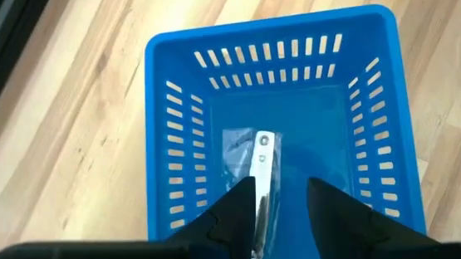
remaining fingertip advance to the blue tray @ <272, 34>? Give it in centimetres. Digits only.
3.5

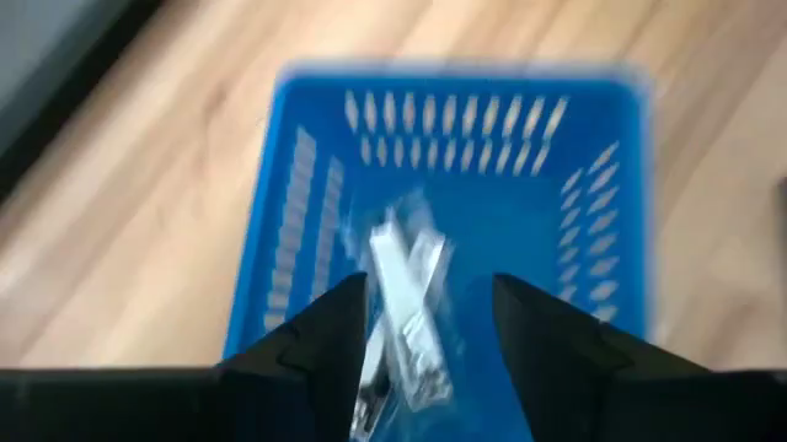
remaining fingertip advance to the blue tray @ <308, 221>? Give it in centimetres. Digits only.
3.9

